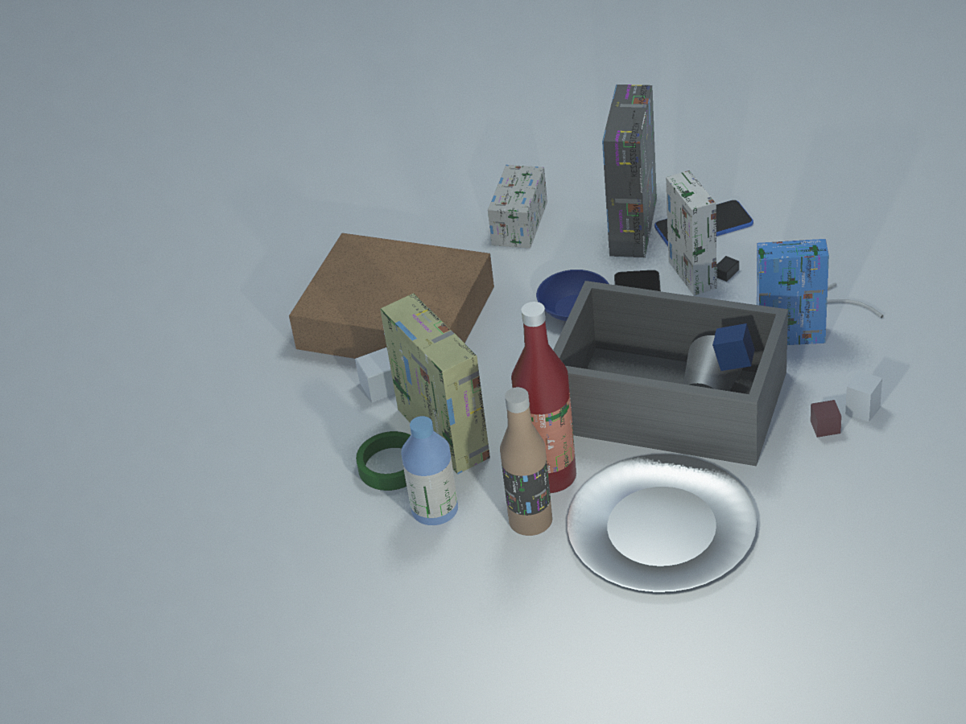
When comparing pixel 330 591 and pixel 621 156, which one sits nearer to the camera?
pixel 330 591

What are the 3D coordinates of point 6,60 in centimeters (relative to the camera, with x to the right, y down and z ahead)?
(-93.6, -59.3, 348.1)

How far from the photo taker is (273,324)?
9.140ft

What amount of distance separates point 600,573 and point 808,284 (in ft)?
1.826

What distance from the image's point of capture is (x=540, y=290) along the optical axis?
107.82 inches

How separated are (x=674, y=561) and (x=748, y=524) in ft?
0.374

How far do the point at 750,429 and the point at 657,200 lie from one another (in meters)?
0.639

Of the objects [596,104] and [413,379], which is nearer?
[413,379]

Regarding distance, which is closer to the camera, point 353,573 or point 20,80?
point 353,573

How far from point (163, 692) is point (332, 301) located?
70.7 cm

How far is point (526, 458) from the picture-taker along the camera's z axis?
90.60 inches

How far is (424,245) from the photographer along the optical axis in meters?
2.787

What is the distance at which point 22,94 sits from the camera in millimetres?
3380

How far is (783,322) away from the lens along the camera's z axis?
249.1 cm

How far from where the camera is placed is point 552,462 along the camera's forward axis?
2411mm

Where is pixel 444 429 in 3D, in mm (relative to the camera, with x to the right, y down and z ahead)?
(-53, 95, 2460)

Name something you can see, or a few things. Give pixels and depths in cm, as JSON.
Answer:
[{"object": "block", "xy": [733, 347], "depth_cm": 245.5}, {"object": "bottle", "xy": [546, 396], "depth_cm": 233.2}]

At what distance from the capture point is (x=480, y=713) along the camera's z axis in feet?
7.152
